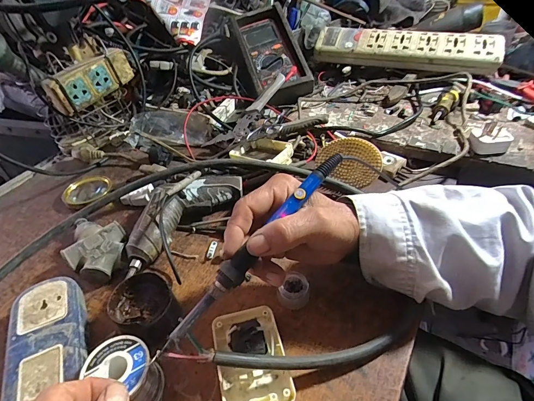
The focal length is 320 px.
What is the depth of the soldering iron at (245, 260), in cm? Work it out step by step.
Edge pixels: (323, 162), (166, 352)
Physical span parallel to the image plane ~ 20.0 cm
Apparent span = sqrt((323 - 166)**2 + (352 - 162)**2) = 246 px
Depth = focal length * physical span / apparent span = 320 * 20.0 / 246 = 26.0 cm
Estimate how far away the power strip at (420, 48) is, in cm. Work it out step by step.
Edge pixels: (315, 44), (505, 55)
Physical span parallel to the image plane ~ 39.7 cm
Apparent span = sqrt((505 - 315)**2 + (55 - 44)**2) = 190 px
Depth = focal length * physical span / apparent span = 320 * 39.7 / 190 = 66.9 cm
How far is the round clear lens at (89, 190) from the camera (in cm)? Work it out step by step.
Edge pixels: (63, 203), (109, 178)
Physical span parallel to the image plane ~ 7.8 cm
Apparent span = sqrt((109 - 63)**2 + (203 - 178)**2) = 52 px
Depth = focal length * physical span / apparent span = 320 * 7.8 / 52 = 48.0 cm
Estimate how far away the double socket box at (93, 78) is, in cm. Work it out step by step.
Edge pixels: (51, 101), (128, 60)
Physical span parallel to the image plane ~ 14.1 cm
Apparent span = sqrt((128 - 51)**2 + (101 - 60)**2) = 87 px
Depth = focal length * physical span / apparent span = 320 * 14.1 / 87 = 51.9 cm
